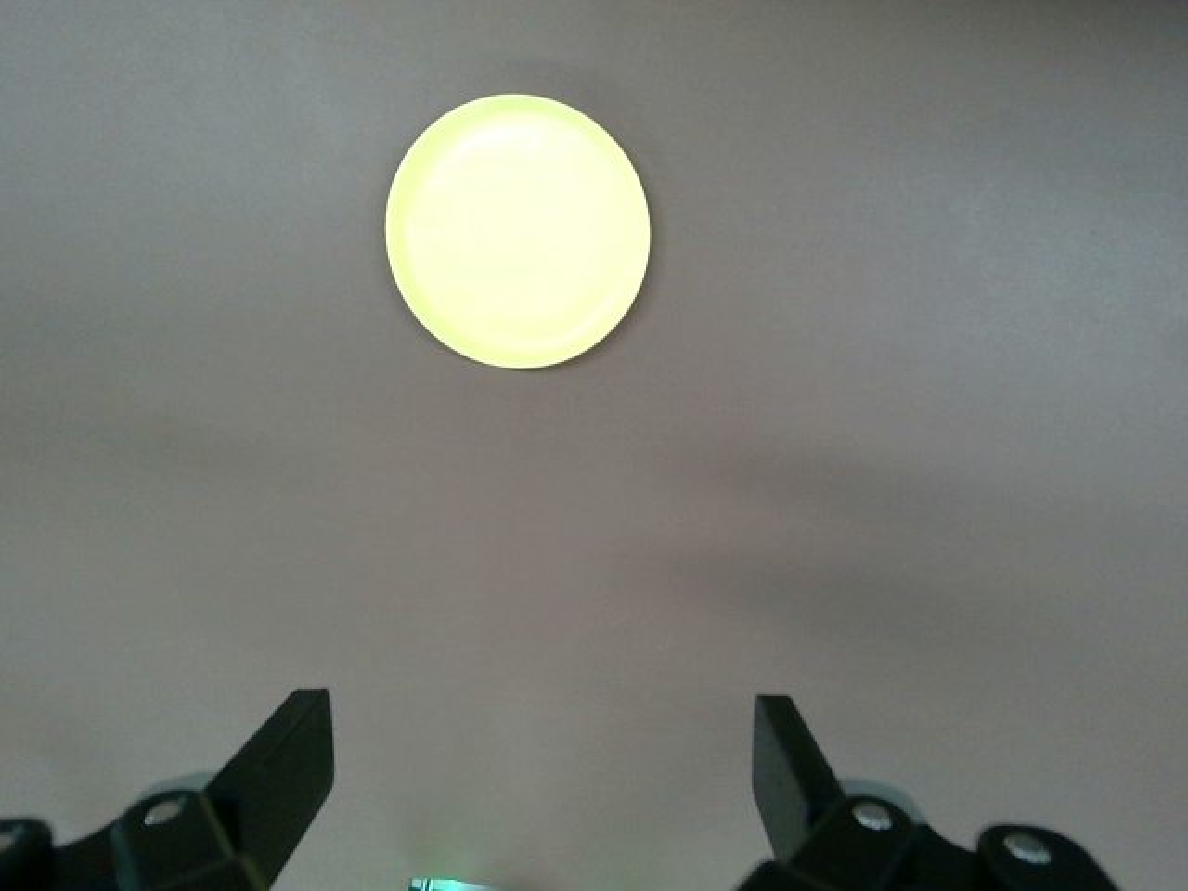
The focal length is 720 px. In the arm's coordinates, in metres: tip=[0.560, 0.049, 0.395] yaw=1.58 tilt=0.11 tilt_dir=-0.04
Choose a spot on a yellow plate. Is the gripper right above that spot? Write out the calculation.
Yellow plate: at (516, 227)
Where the gripper would land: (581, 408)
Error right in the picture ≈ -0.044 m
Error up in the picture ≈ 0.132 m
Picture right, in the arm's axes = (cos(yaw), sin(yaw)) = (cos(1.58), sin(1.58)) = (-0.009, 1.000)
Picture up, in the arm's axes = (-sin(yaw), cos(yaw)) = (-1.000, -0.009)
Move = error right × picture right + error up × picture up = -0.044 × (-0.009, 1.000) + 0.132 × (-1.000, -0.009) = (-0.132, -0.045) m
Target = tip + move = (0.560, 0.049) + (-0.132, -0.045) = (0.428, 0.004) m
Length of the move = √((-0.132)² + (-0.045)²) = 0.139 m
Lined up (within 0.02 m)? 0.139 ≥ 0.02, so no
